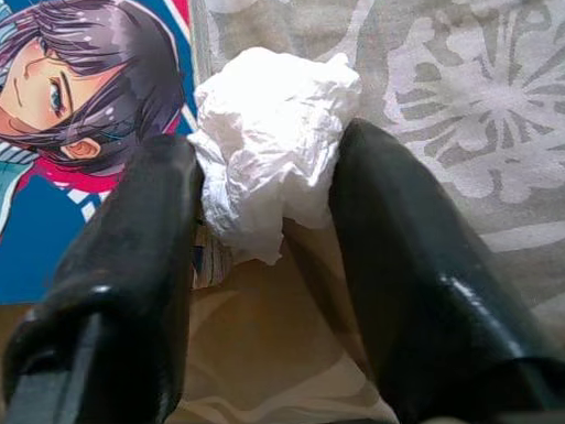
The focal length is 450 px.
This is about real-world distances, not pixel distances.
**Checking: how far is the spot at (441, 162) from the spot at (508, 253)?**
roughly 1.0 inches

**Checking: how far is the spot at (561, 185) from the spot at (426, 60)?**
roughly 1.7 inches

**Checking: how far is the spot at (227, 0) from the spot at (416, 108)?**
roughly 2.2 inches

